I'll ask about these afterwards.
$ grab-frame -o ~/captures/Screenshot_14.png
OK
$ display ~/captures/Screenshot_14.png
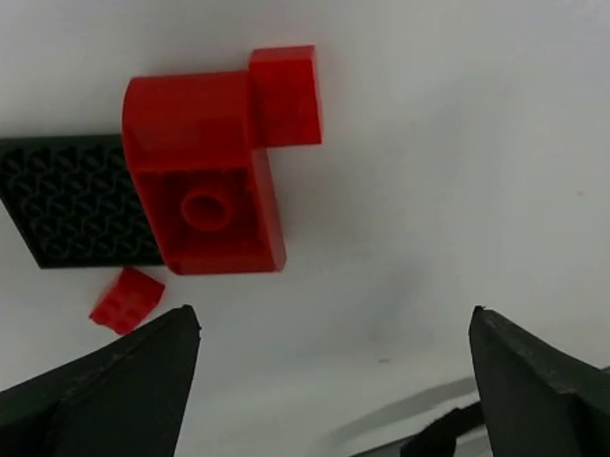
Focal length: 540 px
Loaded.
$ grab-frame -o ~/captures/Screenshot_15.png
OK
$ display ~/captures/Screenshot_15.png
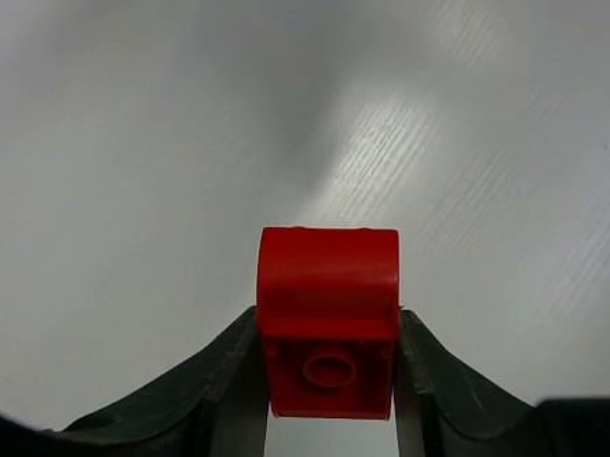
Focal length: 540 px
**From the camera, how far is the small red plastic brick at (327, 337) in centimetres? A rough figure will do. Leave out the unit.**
12

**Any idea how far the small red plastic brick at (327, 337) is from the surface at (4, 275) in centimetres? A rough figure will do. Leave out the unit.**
27

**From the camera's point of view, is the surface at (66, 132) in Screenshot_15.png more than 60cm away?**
no

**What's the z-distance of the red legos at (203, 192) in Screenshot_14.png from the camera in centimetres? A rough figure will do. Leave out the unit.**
14

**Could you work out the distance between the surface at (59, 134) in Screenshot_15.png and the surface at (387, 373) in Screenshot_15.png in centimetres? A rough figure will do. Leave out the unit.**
28

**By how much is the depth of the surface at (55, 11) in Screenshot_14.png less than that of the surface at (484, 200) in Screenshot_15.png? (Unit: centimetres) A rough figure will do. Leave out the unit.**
18

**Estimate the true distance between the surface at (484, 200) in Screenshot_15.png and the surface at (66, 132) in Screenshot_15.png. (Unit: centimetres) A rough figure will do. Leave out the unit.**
25

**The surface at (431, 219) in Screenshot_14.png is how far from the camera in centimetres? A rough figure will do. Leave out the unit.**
17

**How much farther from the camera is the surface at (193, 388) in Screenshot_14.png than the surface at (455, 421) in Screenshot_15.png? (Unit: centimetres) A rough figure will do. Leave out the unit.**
17

